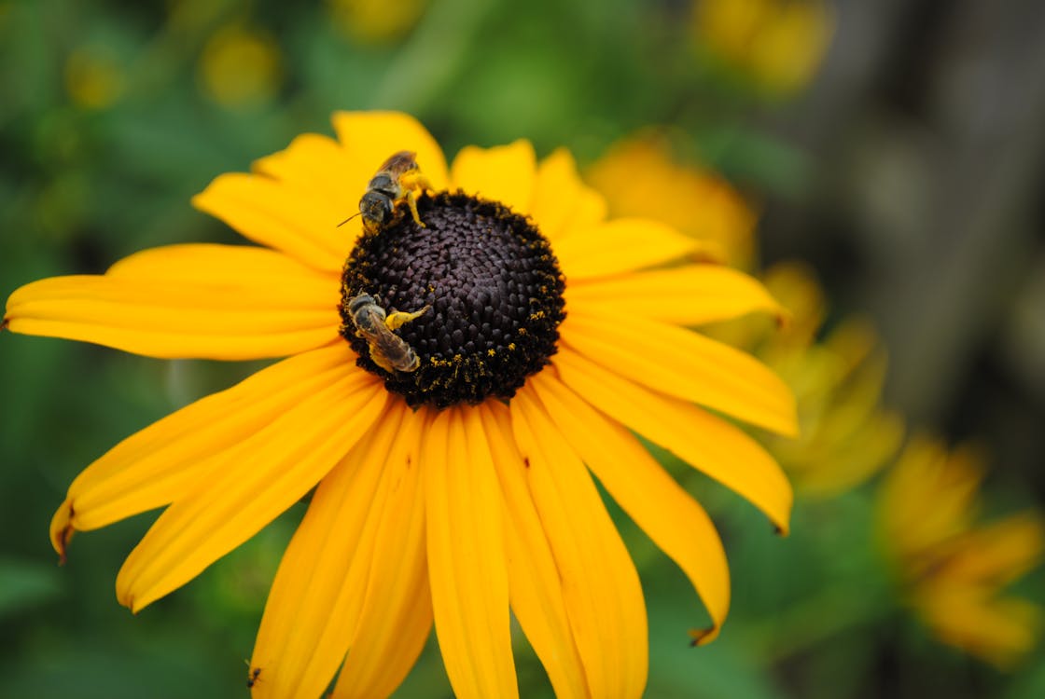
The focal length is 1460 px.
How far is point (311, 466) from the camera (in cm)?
11.2
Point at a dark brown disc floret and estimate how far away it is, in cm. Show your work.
Location: (462, 298)
Opposite edges: (381, 227), (539, 369)
Size in pixels = sqrt((539 - 381)**2 + (369 - 227)**2) = 212 px
Actual size ~ 1.7 cm
Distance = focal length * actual size / size in pixels = 1460 * 1.7 / 212 = 11.7 cm
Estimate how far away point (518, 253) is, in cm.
12.2
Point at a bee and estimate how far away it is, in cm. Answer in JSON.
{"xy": [392, 191], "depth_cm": 11.9}
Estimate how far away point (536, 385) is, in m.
0.122
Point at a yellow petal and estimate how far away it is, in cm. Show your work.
Location: (189, 444)
Opposite edges: (51, 531), (346, 347)
Size in pixels = sqrt((346 - 51)**2 + (531 - 347)**2) = 348 px
Actual size ~ 2.6 cm
Distance = focal length * actual size / size in pixels = 1460 * 2.6 / 348 = 10.9 cm
